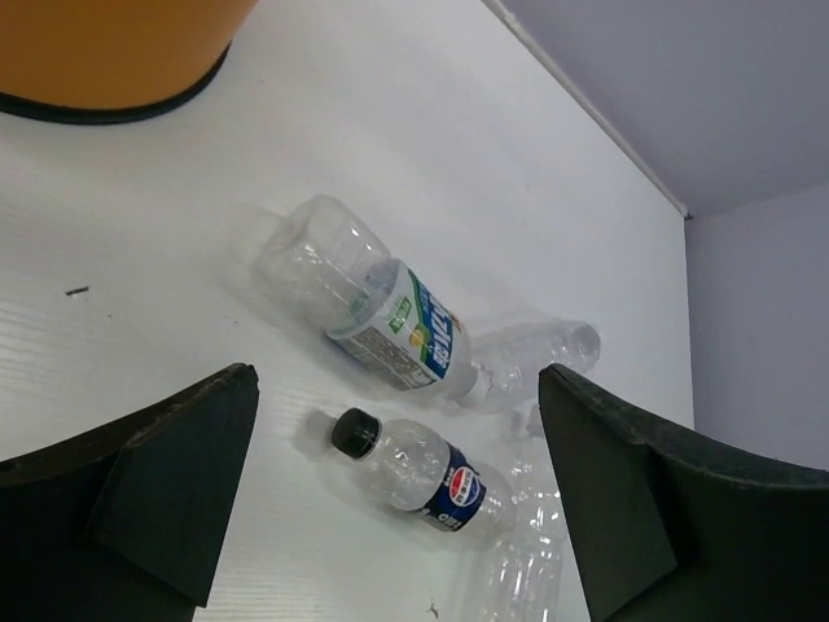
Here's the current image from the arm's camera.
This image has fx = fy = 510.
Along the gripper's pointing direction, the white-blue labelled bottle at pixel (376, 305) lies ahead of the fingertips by 12.4 cm.
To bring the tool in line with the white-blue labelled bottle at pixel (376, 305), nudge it left.
